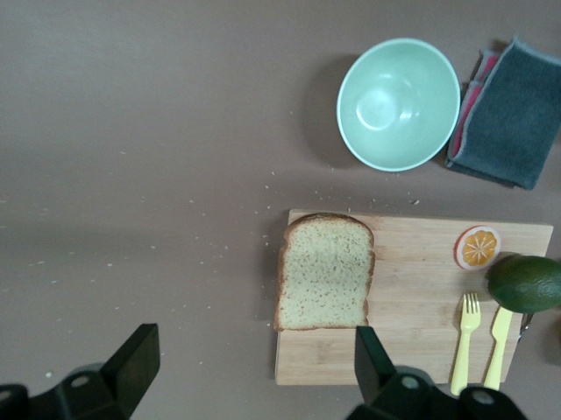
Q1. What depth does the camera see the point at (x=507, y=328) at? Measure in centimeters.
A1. 44.4 centimeters

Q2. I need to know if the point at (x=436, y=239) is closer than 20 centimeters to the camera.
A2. no

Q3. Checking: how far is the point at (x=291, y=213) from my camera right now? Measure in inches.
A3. 15.2 inches

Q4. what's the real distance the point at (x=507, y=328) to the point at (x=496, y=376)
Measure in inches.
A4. 3.0 inches

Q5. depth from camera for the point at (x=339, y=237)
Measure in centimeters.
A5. 37.3 centimeters

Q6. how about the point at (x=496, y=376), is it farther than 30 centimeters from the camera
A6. yes

